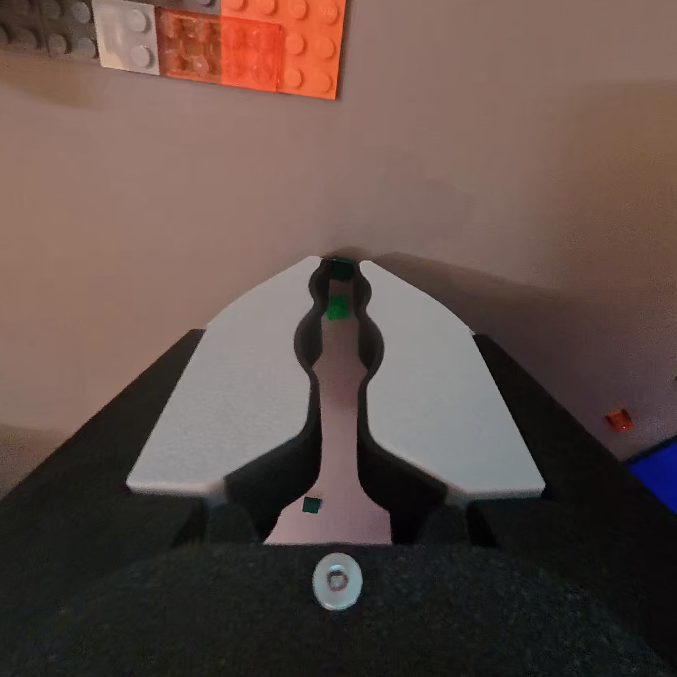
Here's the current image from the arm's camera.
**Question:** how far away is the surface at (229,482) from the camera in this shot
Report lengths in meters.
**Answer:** 0.066 m

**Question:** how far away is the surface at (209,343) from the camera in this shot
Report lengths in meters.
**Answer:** 0.091 m

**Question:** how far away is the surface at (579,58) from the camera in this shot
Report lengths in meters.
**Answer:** 0.103 m

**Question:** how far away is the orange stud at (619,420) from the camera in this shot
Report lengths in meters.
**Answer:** 0.171 m

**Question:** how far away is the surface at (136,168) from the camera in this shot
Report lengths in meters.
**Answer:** 0.130 m

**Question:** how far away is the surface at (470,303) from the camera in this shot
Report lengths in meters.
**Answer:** 0.149 m

